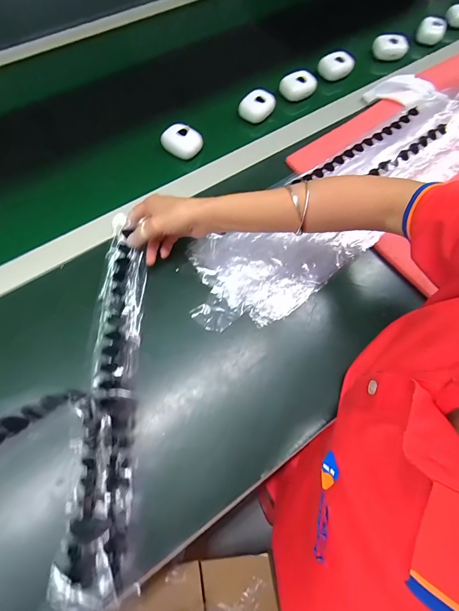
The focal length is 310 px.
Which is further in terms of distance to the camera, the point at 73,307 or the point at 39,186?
the point at 39,186

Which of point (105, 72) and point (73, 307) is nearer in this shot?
point (73, 307)

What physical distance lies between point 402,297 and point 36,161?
29.98 inches

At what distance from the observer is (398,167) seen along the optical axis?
460mm

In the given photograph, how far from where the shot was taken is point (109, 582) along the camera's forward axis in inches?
11.28

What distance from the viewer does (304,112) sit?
557 millimetres

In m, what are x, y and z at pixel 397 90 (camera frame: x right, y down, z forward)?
(0.283, -0.363, 0.508)

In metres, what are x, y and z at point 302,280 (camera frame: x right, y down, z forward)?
(0.097, -0.034, 0.410)

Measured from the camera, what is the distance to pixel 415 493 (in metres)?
0.177

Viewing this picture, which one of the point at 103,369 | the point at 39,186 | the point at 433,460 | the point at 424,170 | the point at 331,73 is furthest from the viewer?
the point at 39,186

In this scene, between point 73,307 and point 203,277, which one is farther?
point 73,307

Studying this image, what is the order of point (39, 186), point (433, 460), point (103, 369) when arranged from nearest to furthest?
point (433, 460) → point (103, 369) → point (39, 186)

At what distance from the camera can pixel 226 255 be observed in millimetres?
414

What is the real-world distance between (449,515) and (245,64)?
116.7cm

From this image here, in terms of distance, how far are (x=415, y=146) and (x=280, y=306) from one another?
1.092 feet

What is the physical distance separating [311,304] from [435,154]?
1.050 feet

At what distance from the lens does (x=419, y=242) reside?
0.284 m

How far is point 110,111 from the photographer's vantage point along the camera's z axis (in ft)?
2.080

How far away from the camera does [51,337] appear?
48.0cm

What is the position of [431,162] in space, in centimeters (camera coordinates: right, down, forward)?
(30.9, -22.0, 46.6)

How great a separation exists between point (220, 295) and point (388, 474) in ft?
0.846

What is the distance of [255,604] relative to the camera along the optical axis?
686 millimetres

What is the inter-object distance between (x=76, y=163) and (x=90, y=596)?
732mm
